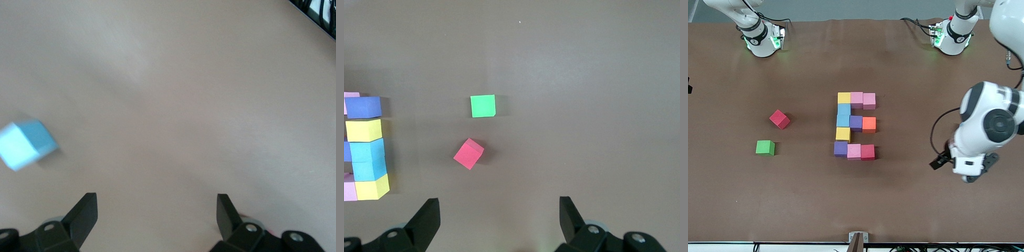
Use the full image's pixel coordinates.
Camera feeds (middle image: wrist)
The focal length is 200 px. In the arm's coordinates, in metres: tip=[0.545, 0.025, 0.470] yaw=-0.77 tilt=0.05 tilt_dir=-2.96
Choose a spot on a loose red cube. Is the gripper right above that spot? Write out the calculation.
Loose red cube: pixel (468, 153)
Going straight down, the gripper lands at: (512, 122)
Offset right in the image: about -0.126 m
Offset up in the image: about -0.082 m
Image right, in the arm's axes = (cos(yaw), sin(yaw)) = (cos(-0.77), sin(-0.77)) = (0.718, -0.696)
Image up, in the arm's axes = (-sin(yaw), cos(yaw)) = (0.696, 0.718)
Move = offset right * image right + offset up * image up = -0.126 * (0.718, -0.696) + (-0.082) * (0.696, 0.718) = (-0.148, 0.029) m
Target = tip + move = (0.545, 0.025) + (-0.148, 0.029) = (0.397, 0.054) m
Length of the move = sqrt((-0.148)^2 + 0.029^2) = 0.151 m
Lined up (within 0.02 m)? 0.151 >= 0.02, so no
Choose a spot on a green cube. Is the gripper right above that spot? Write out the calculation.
Green cube: pixel (483, 107)
Going straight down, the gripper lands at: (512, 122)
Offset right in the image: about -0.080 m
Offset up in the image: about 0.052 m
Image right, in the arm's axes = (cos(yaw), sin(yaw)) = (cos(-0.77), sin(-0.77)) = (0.718, -0.696)
Image up, in the arm's axes = (-sin(yaw), cos(yaw)) = (0.696, 0.718)
Move = offset right * image right + offset up * image up = -0.080 * (0.718, -0.696) + 0.052 * (0.696, 0.718) = (-0.021, 0.093) m
Target = tip + move = (0.545, 0.025) + (-0.021, 0.093) = (0.524, 0.118) m
Length of the move = sqrt((-0.021)^2 + 0.093^2) = 0.095 m
Lined up (within 0.02 m)? 0.095 >= 0.02, so no
